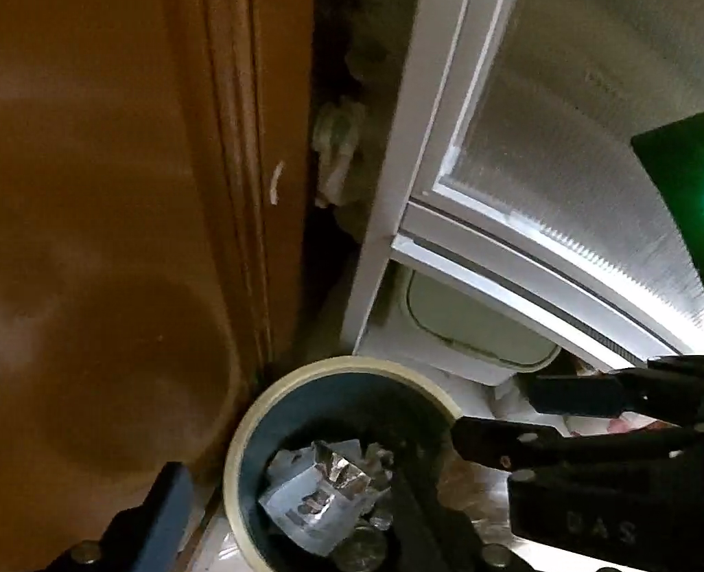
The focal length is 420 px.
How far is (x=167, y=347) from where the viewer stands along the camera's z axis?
197 millimetres

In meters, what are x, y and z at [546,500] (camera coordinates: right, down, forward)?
(0.053, 0.052, 0.091)

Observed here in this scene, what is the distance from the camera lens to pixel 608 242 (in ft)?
0.718

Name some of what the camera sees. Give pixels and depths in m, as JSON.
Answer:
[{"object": "round bin", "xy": [231, 476], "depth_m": 0.312}, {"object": "pale lidded box", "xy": [478, 326], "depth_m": 0.385}, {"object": "brown wooden door", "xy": [14, 244], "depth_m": 0.082}, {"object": "printed paper wrapper", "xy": [313, 505], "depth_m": 0.437}]

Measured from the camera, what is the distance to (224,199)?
19.0cm

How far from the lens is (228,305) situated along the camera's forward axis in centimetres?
25.2

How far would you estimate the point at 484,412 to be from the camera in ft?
1.802

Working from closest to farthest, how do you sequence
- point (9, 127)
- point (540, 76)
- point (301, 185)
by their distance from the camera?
point (9, 127), point (540, 76), point (301, 185)

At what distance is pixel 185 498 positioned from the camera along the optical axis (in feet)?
0.315

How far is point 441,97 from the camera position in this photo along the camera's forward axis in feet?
0.635

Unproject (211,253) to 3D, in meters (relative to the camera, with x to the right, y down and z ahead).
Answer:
(-0.069, -0.018, 0.202)

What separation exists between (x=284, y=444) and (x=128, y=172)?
0.453m

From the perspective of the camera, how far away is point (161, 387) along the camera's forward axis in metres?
0.206

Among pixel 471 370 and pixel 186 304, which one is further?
pixel 471 370

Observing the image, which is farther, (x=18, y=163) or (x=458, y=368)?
(x=458, y=368)

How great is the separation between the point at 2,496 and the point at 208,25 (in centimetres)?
18.1

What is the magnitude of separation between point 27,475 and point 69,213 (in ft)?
0.327

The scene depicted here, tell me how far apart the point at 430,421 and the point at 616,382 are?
0.288 m
